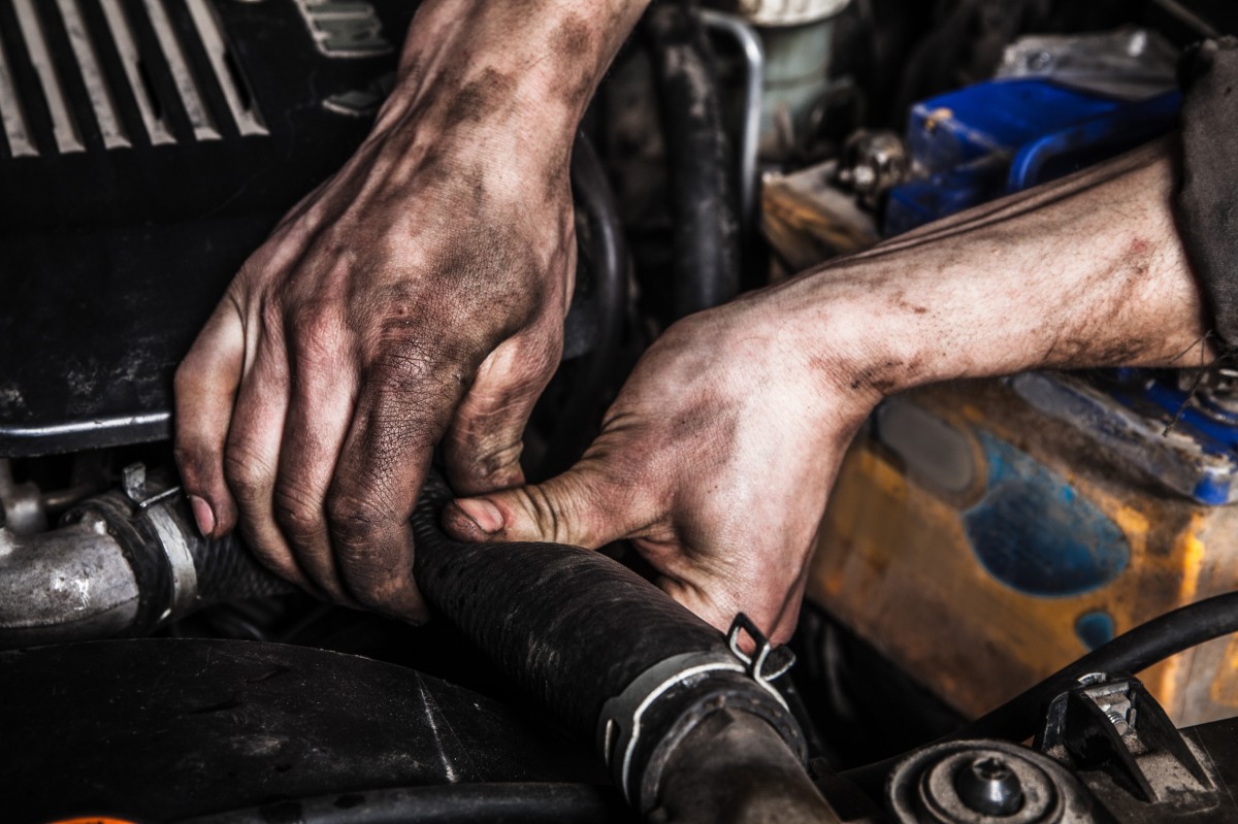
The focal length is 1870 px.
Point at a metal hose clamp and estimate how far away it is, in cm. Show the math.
Position in the image: (685, 680)
Edges: (600, 749), (781, 648)
Span in the image = sqrt((781 - 600)**2 + (749 - 648)**2) = 207 px
Physical span ~ 5.7 cm
Distance from the camera = focal length * physical span / span in the image = 1870 * 5.7 / 207 = 51.5 cm
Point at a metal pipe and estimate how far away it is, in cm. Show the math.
Position in the image: (750, 107)
Edges: (738, 17), (750, 236)
Span in the image = sqrt((750 - 738)**2 + (236 - 17)**2) = 219 px
Physical span ~ 10.9 cm
Distance from the camera = focal length * physical span / span in the image = 1870 * 10.9 / 219 = 93.1 cm
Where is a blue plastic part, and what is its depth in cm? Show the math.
Position in the image: (1011, 142)
Edges: (892, 190), (1177, 95)
Span in the image = sqrt((1177 - 892)**2 + (190 - 95)**2) = 300 px
Physical span ~ 13.0 cm
Distance from the camera = focal length * physical span / span in the image = 1870 * 13.0 / 300 = 81.0 cm
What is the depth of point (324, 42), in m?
0.750
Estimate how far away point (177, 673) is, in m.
0.554
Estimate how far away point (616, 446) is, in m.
0.654
